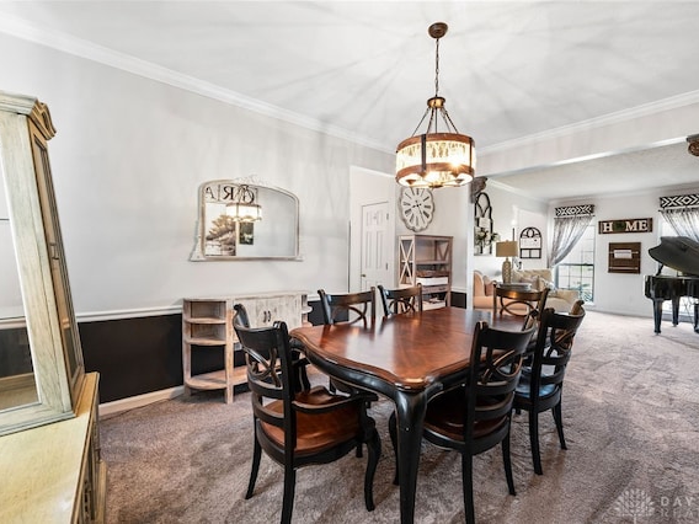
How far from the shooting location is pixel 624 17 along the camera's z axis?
197cm

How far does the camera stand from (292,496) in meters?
1.46

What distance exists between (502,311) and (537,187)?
16.6 ft

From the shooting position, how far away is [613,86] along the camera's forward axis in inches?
109

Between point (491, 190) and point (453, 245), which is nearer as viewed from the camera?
point (453, 245)

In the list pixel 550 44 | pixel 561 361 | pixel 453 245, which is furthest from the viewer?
pixel 453 245

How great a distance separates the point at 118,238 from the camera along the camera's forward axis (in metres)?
2.72

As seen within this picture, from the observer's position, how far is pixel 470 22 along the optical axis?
2079 mm

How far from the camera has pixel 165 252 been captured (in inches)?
115

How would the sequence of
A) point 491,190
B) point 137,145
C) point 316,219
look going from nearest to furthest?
point 137,145, point 316,219, point 491,190

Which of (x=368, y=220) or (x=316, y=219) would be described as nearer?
(x=316, y=219)

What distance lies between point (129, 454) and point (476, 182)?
4.75 meters

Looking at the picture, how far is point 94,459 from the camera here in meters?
1.42

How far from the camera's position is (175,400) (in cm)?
294

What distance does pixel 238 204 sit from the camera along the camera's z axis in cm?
328

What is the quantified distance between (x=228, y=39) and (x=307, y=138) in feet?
4.51

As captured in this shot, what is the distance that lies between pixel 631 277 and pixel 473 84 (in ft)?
22.2

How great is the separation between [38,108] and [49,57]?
188 centimetres

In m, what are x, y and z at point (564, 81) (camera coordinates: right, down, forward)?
(1.79, -1.50, 2.72)

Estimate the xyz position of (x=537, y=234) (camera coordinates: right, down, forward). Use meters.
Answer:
(4.58, -0.68, 8.02)

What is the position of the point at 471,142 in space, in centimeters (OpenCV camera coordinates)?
(79, -77, 213)

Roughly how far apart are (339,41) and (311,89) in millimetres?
753

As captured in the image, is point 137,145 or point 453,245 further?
point 453,245
